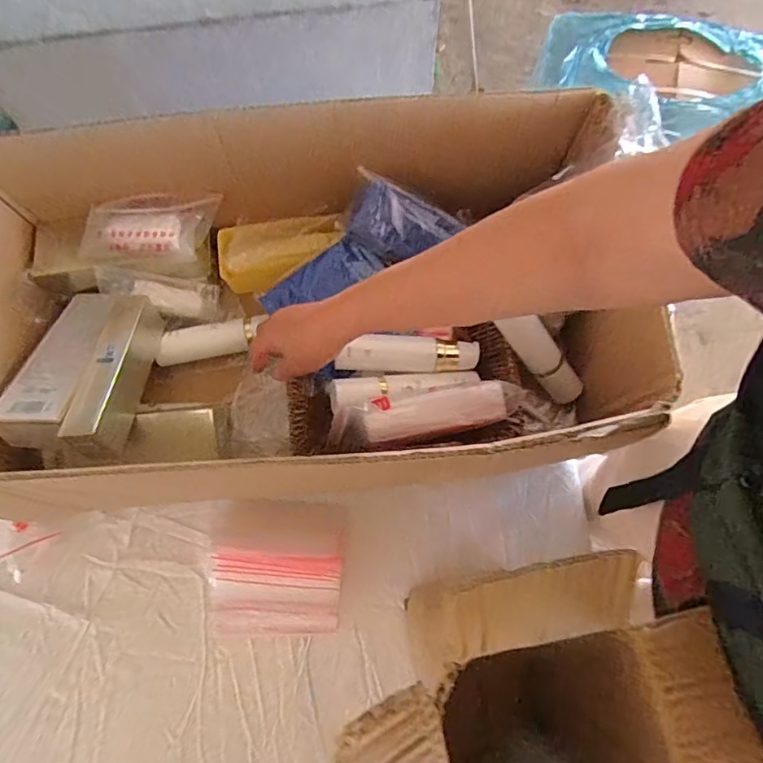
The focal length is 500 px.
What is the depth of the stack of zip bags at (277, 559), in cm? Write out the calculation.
Edges: (209, 567), (343, 567)
Physical span ~ 15.2 cm
Span in the image = 343 - 209 = 134 px
Distance = focal length * physical span / span in the image = 500 * 15.2 / 134 = 56.7 cm
